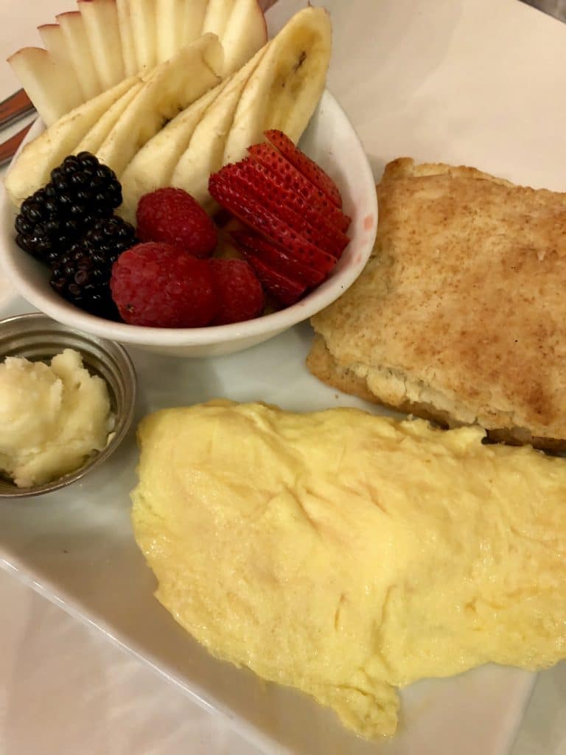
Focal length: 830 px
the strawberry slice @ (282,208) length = 3.8cm.
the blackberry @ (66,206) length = 3.0cm.
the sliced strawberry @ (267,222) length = 4.1cm.
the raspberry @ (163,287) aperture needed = 2.0cm.
